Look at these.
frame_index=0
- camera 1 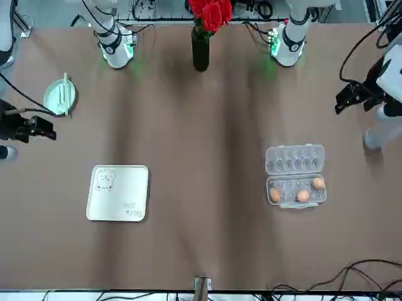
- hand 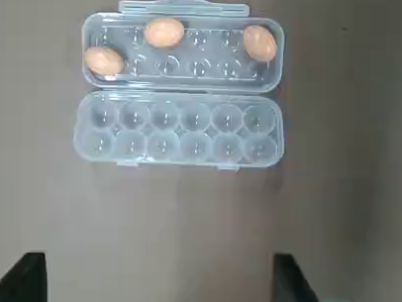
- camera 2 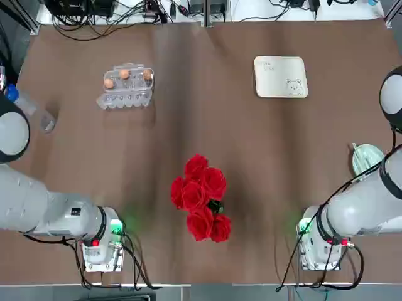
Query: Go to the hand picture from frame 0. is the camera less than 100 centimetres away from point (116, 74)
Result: Yes
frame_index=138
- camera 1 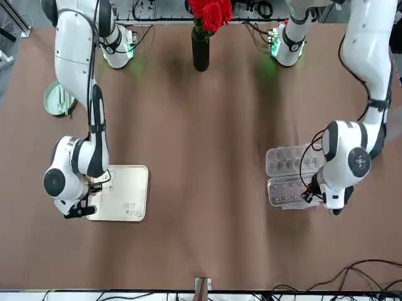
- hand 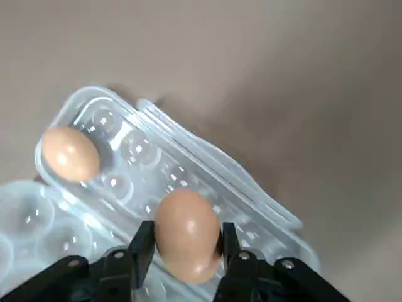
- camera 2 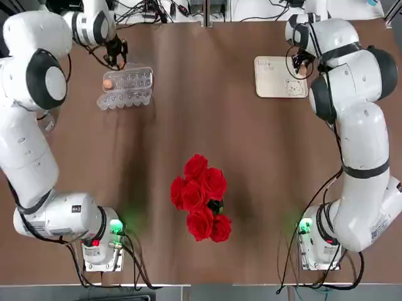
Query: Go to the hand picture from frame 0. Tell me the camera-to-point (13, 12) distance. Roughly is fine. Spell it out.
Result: Fifty-seven centimetres
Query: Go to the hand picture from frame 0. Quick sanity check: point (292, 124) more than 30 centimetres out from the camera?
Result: Yes
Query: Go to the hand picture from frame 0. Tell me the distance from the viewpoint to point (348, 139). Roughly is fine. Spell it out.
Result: Sixty-two centimetres
